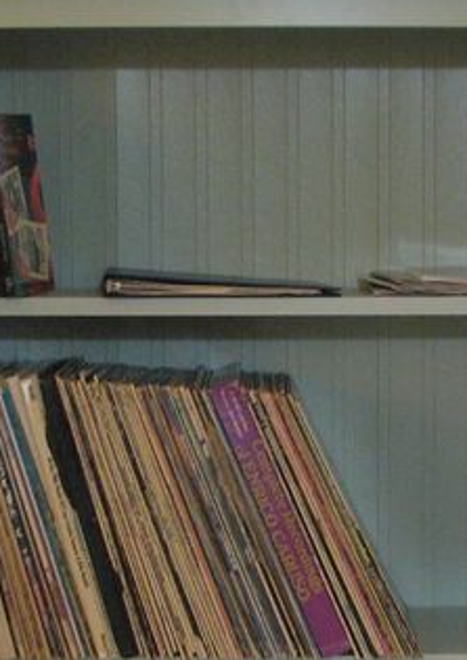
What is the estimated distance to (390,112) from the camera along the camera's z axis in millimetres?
1773

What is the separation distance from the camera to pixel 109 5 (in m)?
1.51

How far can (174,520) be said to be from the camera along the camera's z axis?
156cm

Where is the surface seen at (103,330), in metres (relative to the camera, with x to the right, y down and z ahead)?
(-0.16, 0.00, 1.79)

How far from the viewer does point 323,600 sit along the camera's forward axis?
1.56 meters

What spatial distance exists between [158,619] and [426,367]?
1.55 feet

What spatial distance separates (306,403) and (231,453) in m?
0.25

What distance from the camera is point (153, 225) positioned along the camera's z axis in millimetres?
1777

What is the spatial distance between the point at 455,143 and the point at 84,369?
1.74 ft

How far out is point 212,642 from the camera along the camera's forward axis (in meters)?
1.56

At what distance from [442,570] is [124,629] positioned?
445 millimetres

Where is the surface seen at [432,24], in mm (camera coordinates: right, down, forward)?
(207, -318, 1521)

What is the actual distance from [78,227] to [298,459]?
43cm

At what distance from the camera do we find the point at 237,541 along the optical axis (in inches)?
61.4

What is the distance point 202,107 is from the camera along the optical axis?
177 centimetres

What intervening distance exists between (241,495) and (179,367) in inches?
10.6

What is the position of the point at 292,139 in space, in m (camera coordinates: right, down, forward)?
(0.07, -0.23, 1.77)

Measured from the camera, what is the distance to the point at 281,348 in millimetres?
1787
